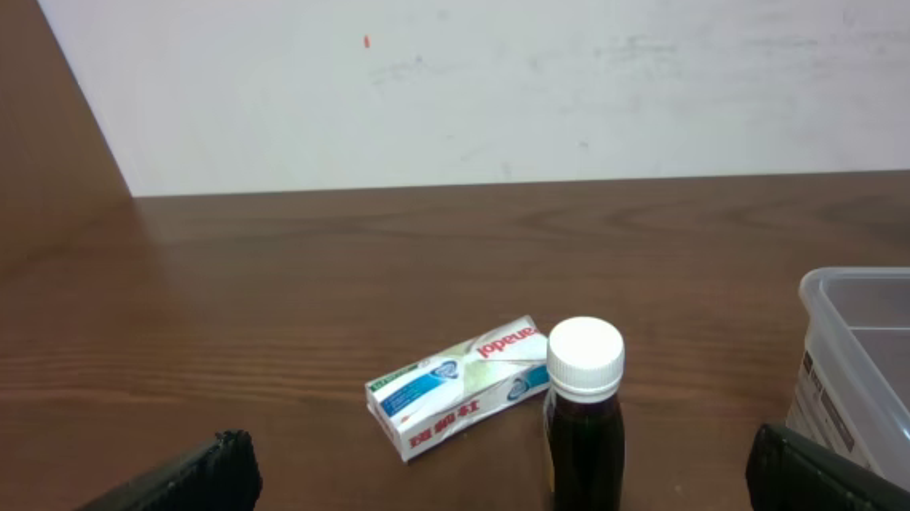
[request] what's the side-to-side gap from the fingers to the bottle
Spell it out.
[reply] four centimetres to the right
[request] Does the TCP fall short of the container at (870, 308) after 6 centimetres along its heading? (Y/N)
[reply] Y
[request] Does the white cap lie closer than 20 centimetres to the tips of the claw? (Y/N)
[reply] Y
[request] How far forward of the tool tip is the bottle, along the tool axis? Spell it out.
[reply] eight centimetres
